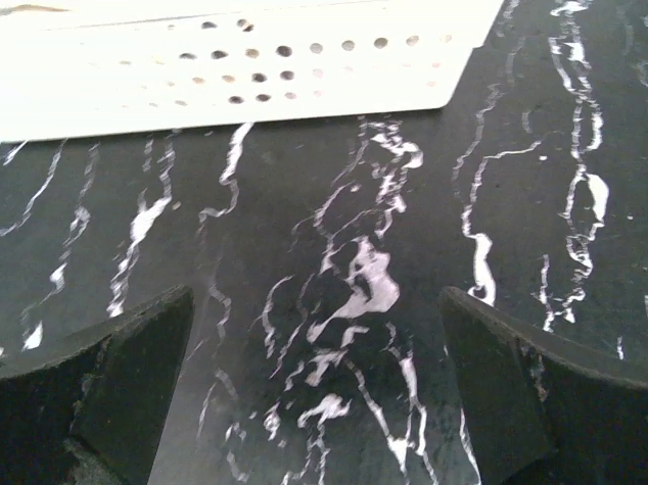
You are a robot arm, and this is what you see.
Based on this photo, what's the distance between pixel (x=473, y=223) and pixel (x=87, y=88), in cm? 20.5 cm
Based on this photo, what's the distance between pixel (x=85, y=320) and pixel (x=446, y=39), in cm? 22.4 cm
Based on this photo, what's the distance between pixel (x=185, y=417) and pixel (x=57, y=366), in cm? 11.8 cm
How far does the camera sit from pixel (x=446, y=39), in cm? 19.0 cm
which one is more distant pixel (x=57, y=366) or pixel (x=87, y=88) pixel (x=87, y=88)
